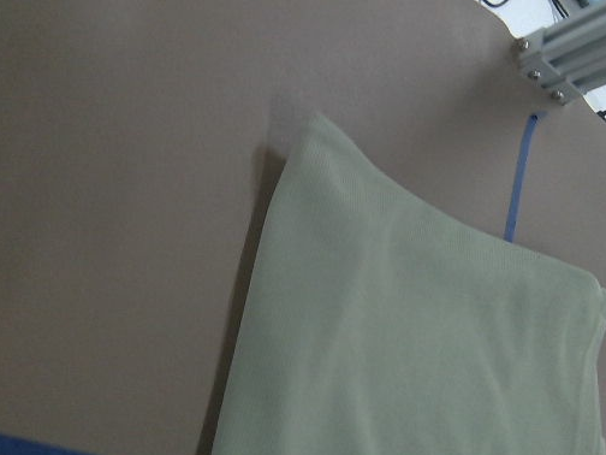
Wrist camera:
distance pixel (542, 237) and pixel (493, 145)
I need it in inches. No need to be exact. Leave out the unit.
3

Give the depth of pixel (431, 41) relative to the camera. I need it in inches. No need to be exact. Leave out the unit.
17

Who's farther from the camera here, pixel (452, 163) or pixel (283, 431)?
pixel (452, 163)

Based on this photo, what's the distance between pixel (452, 163) and pixel (601, 409)? I need it in inches. No need to be exact. Leave out the unit.
10

Give the depth of pixel (542, 237) relative to the camera. I need it in inches. No need to be exact. Leave out the unit.
18

Estimate the camera's range to pixel (601, 409). I need it in inches. No need to be exact. Leave out the unit.
18

